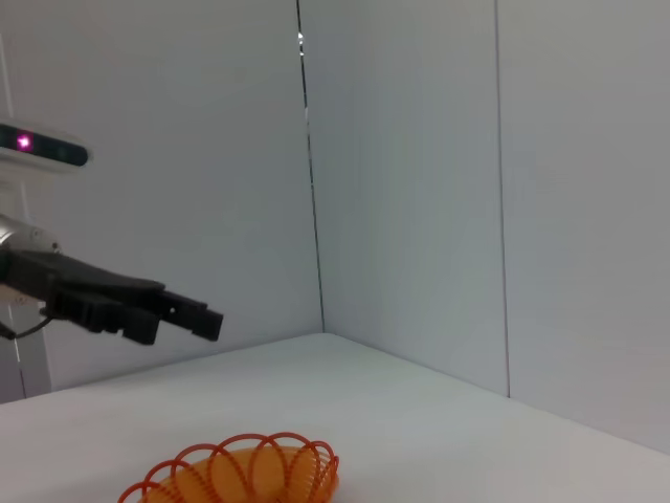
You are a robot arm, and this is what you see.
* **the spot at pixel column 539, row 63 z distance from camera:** 22.7 in
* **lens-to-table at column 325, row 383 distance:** 30.1 in
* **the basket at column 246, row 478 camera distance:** 17.6 in
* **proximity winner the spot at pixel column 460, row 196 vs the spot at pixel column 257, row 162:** The spot at pixel column 460, row 196
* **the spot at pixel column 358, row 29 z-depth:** 32.5 in
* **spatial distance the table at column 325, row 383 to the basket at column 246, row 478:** 12.6 in
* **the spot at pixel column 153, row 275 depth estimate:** 34.8 in
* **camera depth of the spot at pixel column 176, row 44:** 34.5 in
